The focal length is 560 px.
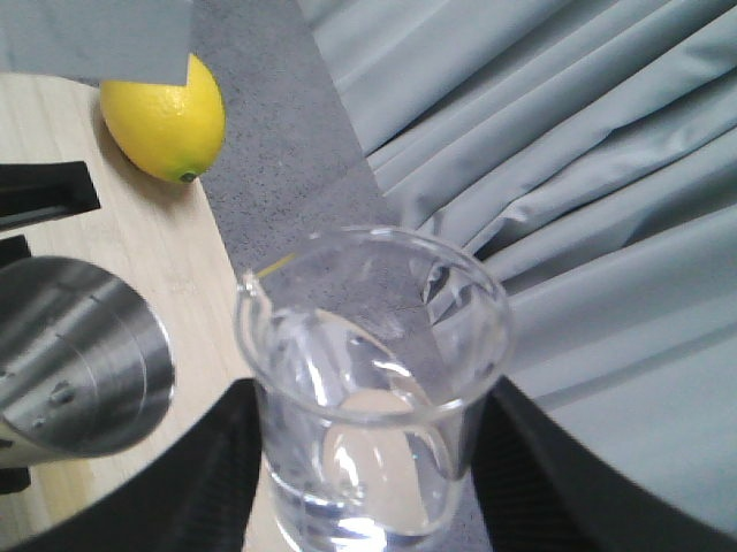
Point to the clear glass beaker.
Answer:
(374, 380)

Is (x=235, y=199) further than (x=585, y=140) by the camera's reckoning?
No

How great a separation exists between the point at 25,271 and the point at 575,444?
125 millimetres

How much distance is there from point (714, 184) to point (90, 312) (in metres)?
0.54

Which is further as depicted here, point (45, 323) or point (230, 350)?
point (230, 350)

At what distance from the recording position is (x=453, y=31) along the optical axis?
646 millimetres

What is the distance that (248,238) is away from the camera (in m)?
0.43

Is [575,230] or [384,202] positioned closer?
[575,230]

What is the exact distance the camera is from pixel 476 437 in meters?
0.11

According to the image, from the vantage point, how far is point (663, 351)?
1.870ft

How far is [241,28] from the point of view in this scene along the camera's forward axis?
1.898ft

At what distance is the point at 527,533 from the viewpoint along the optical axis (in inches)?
3.34

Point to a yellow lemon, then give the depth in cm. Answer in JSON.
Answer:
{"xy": [167, 115], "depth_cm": 29.5}

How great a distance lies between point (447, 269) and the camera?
11.6 cm

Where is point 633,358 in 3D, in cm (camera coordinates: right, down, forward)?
(26.6, 9.6, 57.9)

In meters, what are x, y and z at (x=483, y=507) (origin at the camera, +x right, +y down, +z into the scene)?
(0.021, 0.047, 0.109)

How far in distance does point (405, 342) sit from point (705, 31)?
52.7cm

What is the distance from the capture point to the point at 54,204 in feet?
0.65

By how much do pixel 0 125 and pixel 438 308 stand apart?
0.25 meters

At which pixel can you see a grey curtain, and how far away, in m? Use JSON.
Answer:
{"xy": [553, 171], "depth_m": 0.575}
